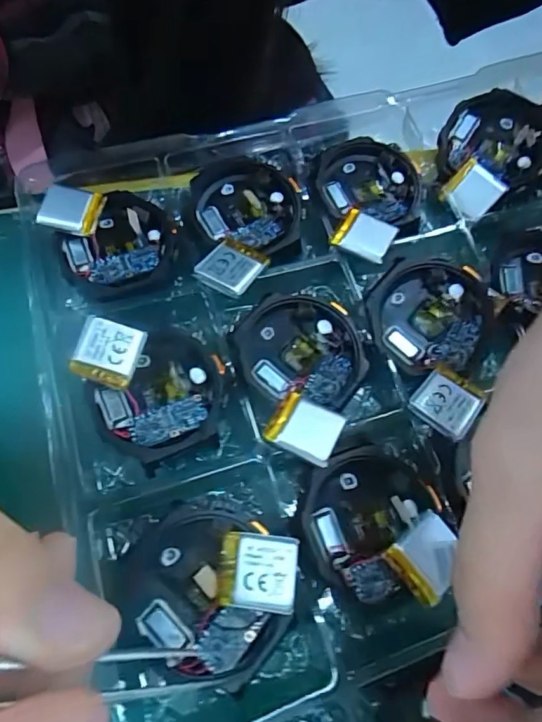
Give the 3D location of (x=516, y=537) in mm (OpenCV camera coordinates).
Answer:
(51, 36, 102)

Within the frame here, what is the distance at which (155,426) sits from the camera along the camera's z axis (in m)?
0.172

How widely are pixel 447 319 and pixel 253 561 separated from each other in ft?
0.407

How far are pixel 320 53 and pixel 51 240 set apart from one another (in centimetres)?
29.9

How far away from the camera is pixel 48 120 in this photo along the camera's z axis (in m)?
0.317

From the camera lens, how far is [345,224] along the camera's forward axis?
0.203 meters

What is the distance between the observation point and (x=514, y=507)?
0.333 feet

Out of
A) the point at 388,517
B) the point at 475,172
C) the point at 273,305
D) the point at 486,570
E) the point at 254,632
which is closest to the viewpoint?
the point at 486,570

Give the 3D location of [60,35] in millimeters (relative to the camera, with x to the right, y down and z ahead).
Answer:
(-102, -157, 230)

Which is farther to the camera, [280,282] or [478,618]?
[280,282]

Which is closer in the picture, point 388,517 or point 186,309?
point 388,517

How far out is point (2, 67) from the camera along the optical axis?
243mm

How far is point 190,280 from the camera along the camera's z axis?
0.200 meters

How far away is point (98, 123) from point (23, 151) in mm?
53

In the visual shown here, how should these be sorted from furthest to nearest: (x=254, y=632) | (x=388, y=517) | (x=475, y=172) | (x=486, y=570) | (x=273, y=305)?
(x=475, y=172)
(x=273, y=305)
(x=388, y=517)
(x=254, y=632)
(x=486, y=570)

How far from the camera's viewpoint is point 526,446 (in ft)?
0.323

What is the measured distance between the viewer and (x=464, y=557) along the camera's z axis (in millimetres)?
113

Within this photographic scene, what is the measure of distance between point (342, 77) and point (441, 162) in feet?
0.672

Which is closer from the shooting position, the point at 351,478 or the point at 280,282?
the point at 351,478

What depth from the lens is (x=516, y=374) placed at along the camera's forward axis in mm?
110

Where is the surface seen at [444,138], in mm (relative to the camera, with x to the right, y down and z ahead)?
(82, -106, 231)

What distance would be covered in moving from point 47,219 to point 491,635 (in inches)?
7.91
